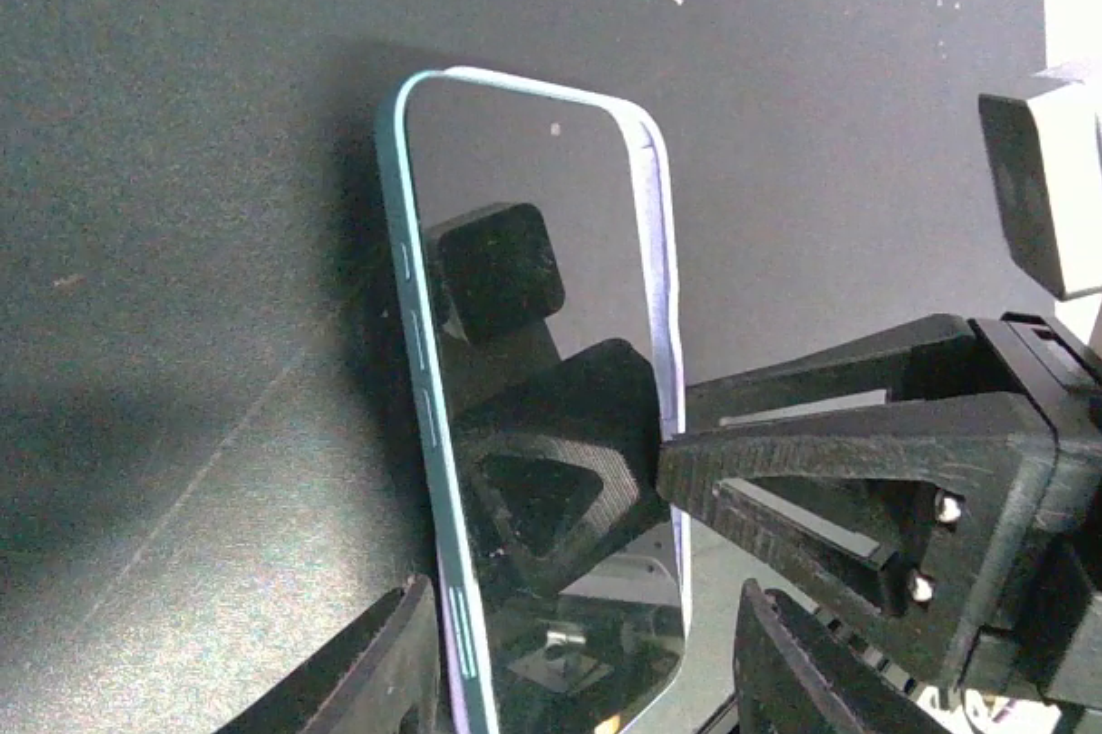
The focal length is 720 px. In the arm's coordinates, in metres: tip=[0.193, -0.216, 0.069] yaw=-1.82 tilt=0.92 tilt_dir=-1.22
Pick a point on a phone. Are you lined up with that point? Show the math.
Phone: at (530, 194)
Where the gripper would land if lowered straight down: (353, 553)
Gap right in the picture ≈ 0.032 m
Gap up in the picture ≈ 0.073 m
Picture right, in the arm's axes = (cos(yaw), sin(yaw)) = (cos(-1.82), sin(-1.82)) = (-0.247, -0.969)
Picture up, in the arm's axes = (-sin(yaw), cos(yaw)) = (0.969, -0.247)
Move = gap right × picture right + gap up × picture up = 0.032 × (-0.247, -0.969) + 0.073 × (0.969, -0.247) = (0.063, -0.049) m
Target = tip + move = (0.193, -0.216) + (0.063, -0.049) = (0.256, -0.265) m
Length of the move = √(0.063² + (-0.049)²) = 0.080 m
Lined up (within 0.02 m)? 0.080 ≥ 0.02, so no
